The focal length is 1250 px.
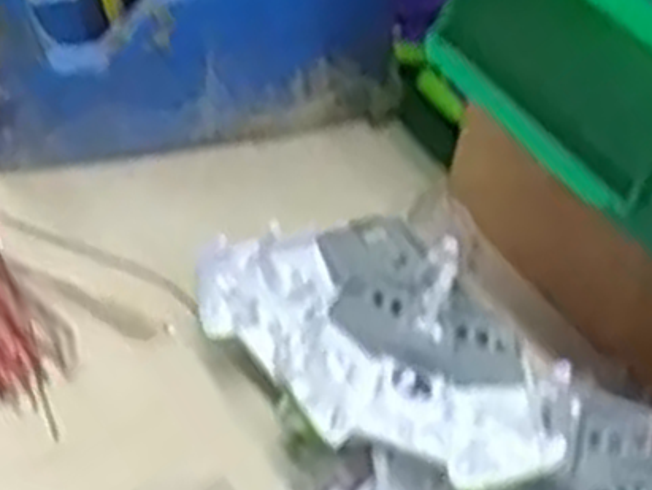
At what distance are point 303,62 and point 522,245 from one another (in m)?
0.132

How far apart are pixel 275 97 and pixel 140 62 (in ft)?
0.240

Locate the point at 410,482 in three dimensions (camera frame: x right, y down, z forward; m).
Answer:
(0.030, 0.087, 0.463)

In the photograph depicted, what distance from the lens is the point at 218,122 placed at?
0.590m

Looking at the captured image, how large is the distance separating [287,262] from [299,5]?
0.416ft

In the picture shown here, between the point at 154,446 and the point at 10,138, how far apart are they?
0.574 feet

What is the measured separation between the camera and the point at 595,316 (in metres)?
0.530

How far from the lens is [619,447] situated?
1.524 feet

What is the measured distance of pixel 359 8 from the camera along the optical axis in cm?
58.5

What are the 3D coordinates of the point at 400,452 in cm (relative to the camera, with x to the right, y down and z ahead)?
(2.6, 7.5, 45.6)

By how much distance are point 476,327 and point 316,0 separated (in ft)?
0.551

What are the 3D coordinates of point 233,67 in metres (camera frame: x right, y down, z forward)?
(-0.043, -0.081, 0.578)

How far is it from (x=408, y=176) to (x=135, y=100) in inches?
5.46

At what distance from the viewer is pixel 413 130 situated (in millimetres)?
655

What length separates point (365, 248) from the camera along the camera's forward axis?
540mm

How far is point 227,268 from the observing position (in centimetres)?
50.5

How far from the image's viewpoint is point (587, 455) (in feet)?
1.541

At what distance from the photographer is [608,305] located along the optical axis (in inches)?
20.41
